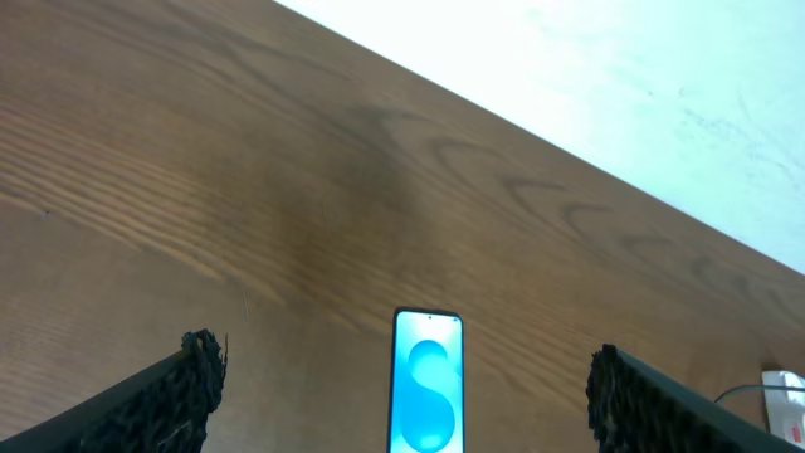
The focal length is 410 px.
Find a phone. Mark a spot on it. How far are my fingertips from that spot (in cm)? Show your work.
Where the fingertips would meet: at (401, 371), depth ~ 9.5 cm
Phone: at (425, 395), depth ~ 39.3 cm
Ahead = object depth - fingertip depth = 39.3 - 9.5 = 29.8 cm
Right of the fingertips ~ 2.0 cm
Down from the fingertips ~ 12.9 cm
Distance = sqrt(ahead**2 + right**2 + down**2) = sqrt(29.8**2 + 2.0**2 + 12.9**2) = 32.5 cm
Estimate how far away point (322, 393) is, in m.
0.37
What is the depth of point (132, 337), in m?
0.34
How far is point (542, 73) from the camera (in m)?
0.51
